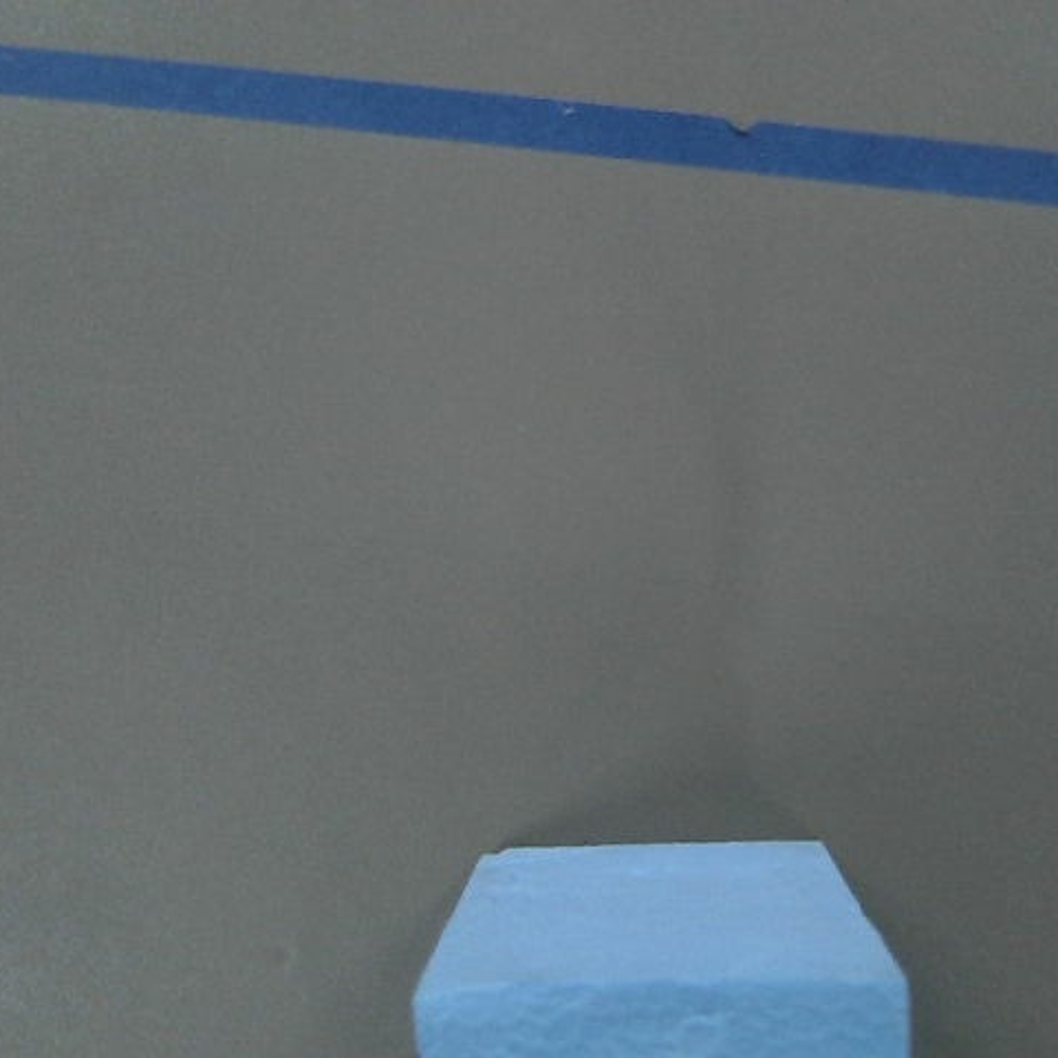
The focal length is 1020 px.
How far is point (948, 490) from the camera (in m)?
0.182
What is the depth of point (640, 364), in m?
0.187
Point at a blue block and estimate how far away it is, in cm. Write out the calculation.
Pixel: (739, 948)
Opposite edges: (437, 949), (884, 949)
Span in the image = 884 - 437 = 447 px
Real span ≈ 5.9 cm
Distance from the camera = focal length * real span / span in the image = 1020 * 5.9 / 447 = 13.5 cm
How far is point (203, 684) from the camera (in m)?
0.191
